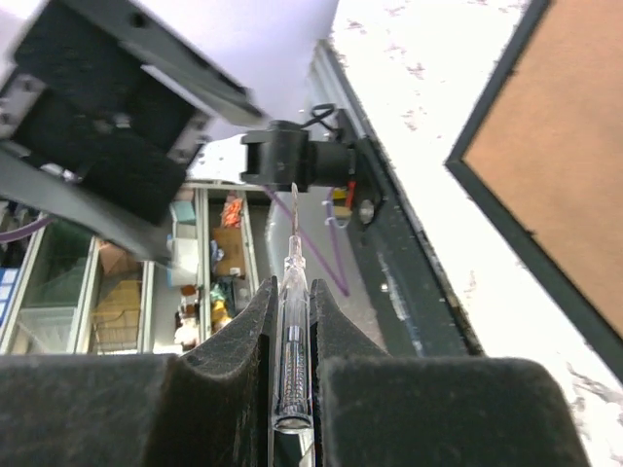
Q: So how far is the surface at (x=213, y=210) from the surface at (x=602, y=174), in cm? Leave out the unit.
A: 289.5
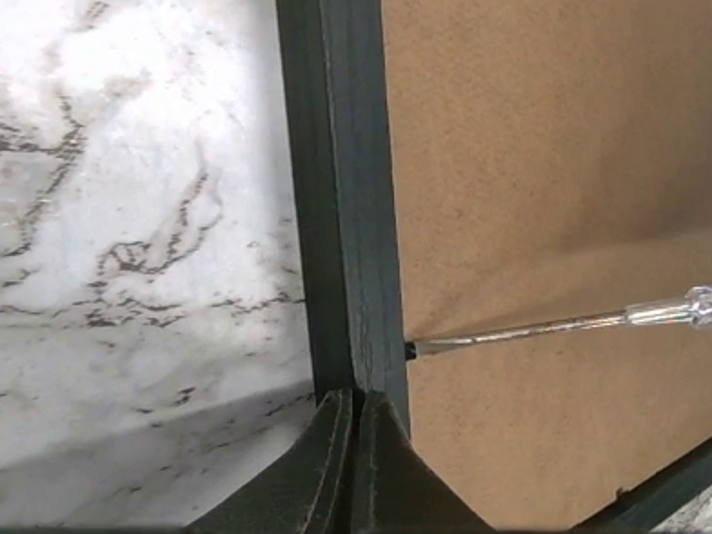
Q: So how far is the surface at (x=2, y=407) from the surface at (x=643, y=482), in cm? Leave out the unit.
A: 20.8
